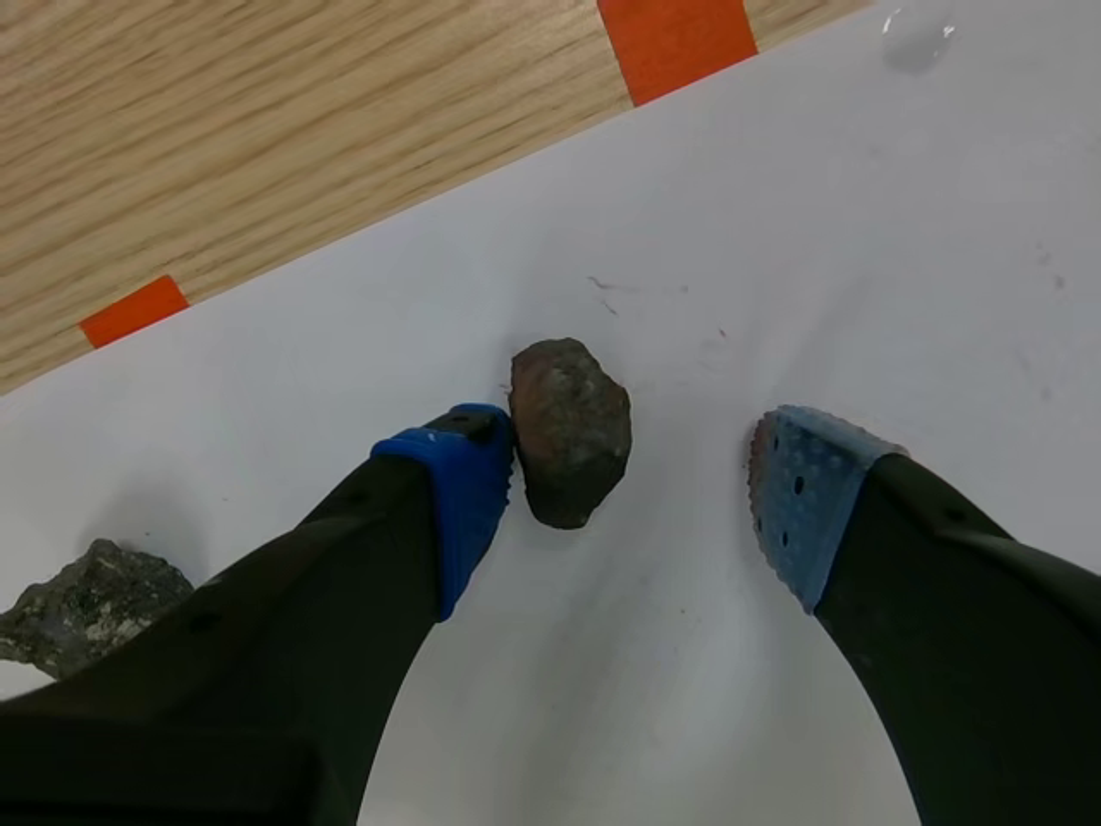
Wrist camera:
**Question:** What is the position of the dark rock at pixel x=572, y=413 in centimetres, measured from the camera along the axes x forward, y right, z up?
**Answer:** 10.3, 0.2, 0.2

